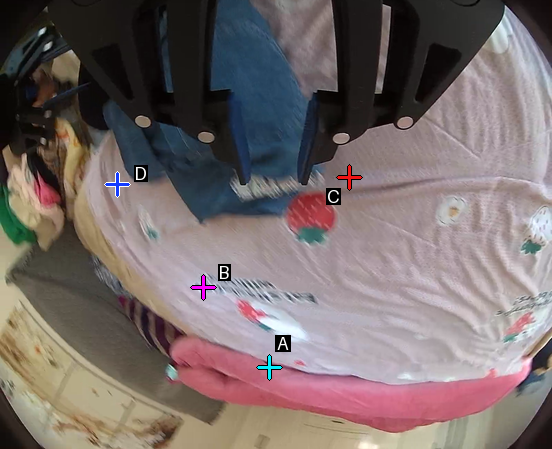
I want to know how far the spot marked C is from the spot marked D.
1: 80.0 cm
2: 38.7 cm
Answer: 2
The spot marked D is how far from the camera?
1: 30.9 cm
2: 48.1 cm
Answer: 1
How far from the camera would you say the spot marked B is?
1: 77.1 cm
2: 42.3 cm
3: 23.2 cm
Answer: 2
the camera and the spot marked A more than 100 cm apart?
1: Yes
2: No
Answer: 2
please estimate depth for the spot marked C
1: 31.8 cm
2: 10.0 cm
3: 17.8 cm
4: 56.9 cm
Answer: 3
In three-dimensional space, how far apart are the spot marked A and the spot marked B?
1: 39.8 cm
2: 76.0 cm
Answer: 1
